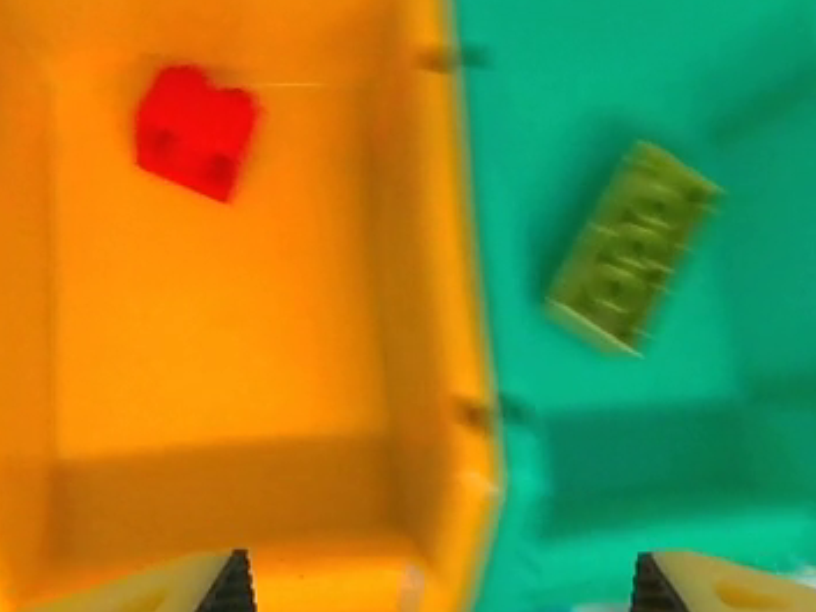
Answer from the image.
The gripper is over the red brick at pixel 198,130 and must go to the lime brick at pixel 636,246. Which way across the image should it move, left or right?
Right.

A crop window is centered on the lime brick at pixel 636,246. To re-center it on the red brick at pixel 198,130, which way should it slide, right or left?
Left.

Plotting raw top-origin pixel (x, y) centers on a standard y-up chart, which point sits nearer the chart's bottom, the lime brick at pixel 636,246 or the red brick at pixel 198,130?
The red brick.

From which side should air be blown at the green bin at pixel 726,471 to move it toward the photo's middle, right or left?
Right.

